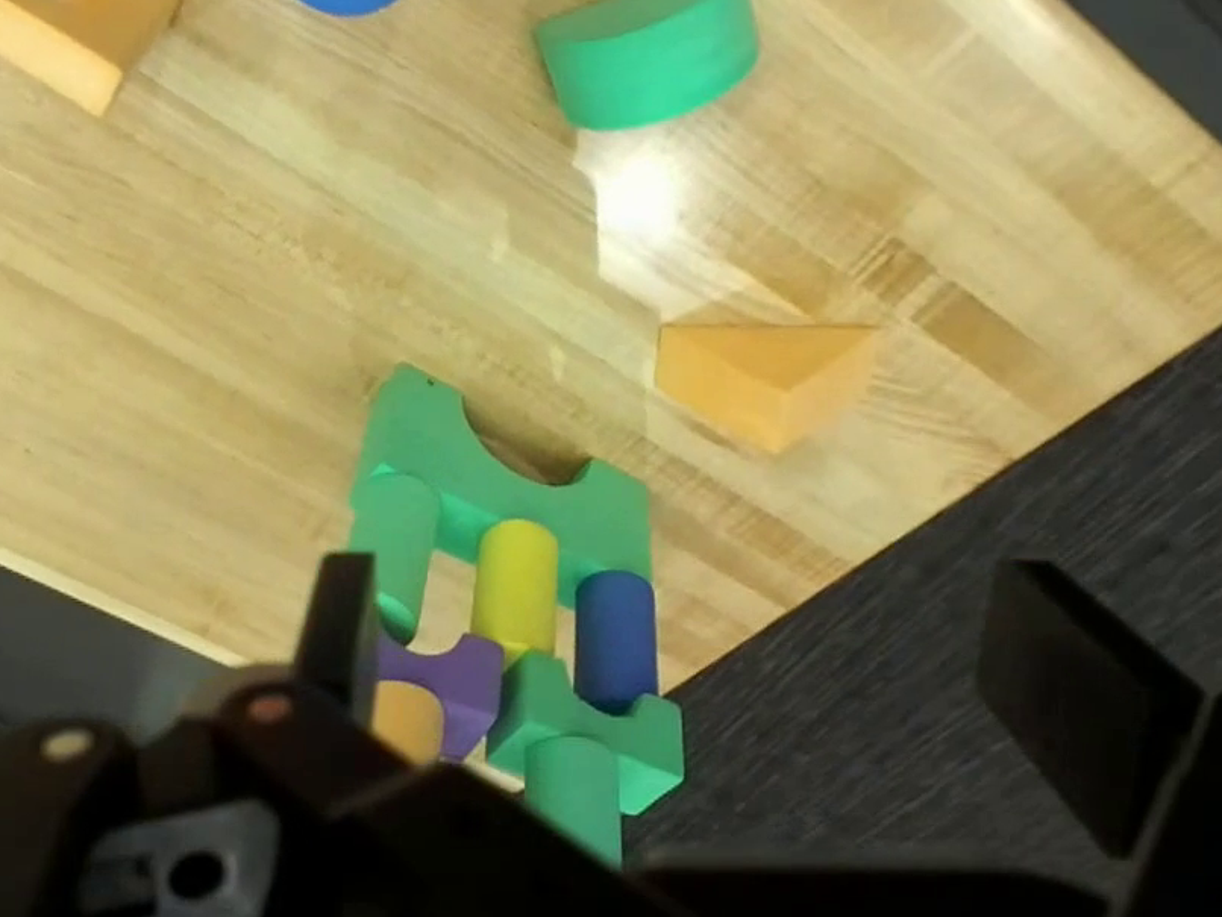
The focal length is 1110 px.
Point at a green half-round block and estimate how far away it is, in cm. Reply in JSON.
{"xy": [654, 50], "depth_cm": 40.4}
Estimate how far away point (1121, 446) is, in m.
1.950
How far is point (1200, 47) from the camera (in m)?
1.400
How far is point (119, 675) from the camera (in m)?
2.953
